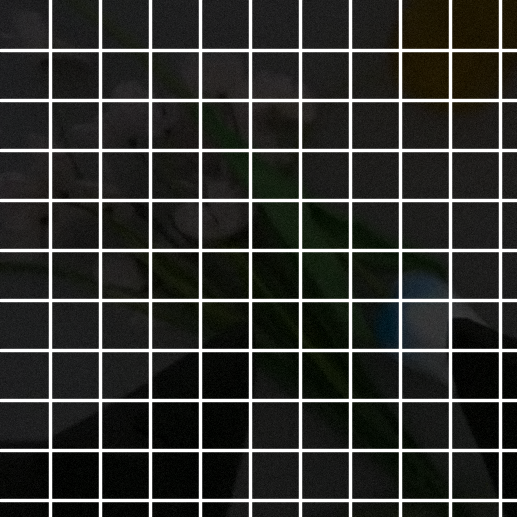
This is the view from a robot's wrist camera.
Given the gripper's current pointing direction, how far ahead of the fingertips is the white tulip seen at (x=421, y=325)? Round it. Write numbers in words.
Two inches.
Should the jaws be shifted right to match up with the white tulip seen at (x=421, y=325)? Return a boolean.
True
